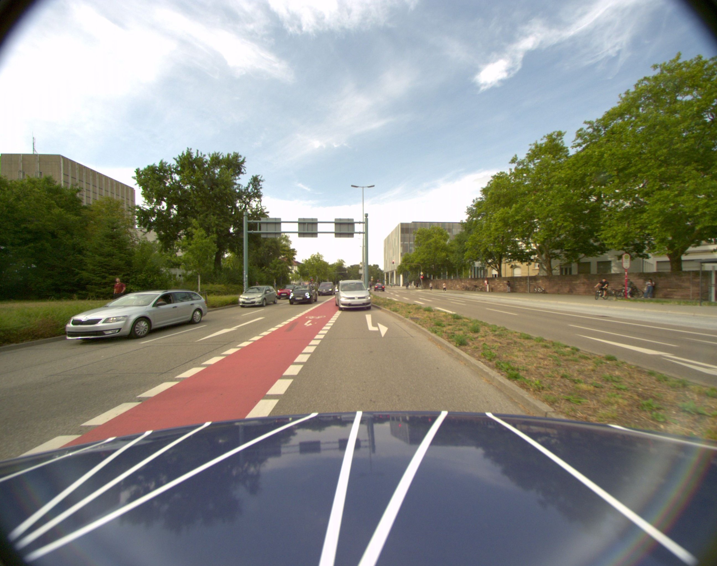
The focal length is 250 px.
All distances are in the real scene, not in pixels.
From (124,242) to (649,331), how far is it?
34334 mm

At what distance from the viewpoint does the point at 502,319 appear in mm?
11250

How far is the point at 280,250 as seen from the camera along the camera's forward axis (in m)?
48.3

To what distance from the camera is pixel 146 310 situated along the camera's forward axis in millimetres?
8184

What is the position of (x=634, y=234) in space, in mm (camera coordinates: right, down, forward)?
(24785, -4615, 22756)

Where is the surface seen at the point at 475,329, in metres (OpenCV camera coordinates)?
(3.67, 1.38, 7.99)

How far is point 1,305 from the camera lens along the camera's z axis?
1627cm

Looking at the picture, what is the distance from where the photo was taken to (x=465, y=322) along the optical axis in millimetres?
9399

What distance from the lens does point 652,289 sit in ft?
69.0

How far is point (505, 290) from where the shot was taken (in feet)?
118

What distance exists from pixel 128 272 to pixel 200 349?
21653 millimetres

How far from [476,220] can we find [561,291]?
13.1 meters

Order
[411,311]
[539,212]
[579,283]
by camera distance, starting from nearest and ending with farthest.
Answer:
[411,311], [539,212], [579,283]

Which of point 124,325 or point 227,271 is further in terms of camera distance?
point 227,271

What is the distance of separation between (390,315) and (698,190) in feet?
65.1

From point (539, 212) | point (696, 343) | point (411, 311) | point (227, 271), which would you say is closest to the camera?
point (696, 343)

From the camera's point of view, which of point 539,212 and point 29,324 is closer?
point 29,324

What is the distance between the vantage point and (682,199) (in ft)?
50.0

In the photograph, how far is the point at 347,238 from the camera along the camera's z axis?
22848 millimetres

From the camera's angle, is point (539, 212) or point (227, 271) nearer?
point (539, 212)

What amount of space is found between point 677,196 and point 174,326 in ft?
101

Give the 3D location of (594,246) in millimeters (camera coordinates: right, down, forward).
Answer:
(27423, -4642, 29372)

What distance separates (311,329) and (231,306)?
12.0 metres
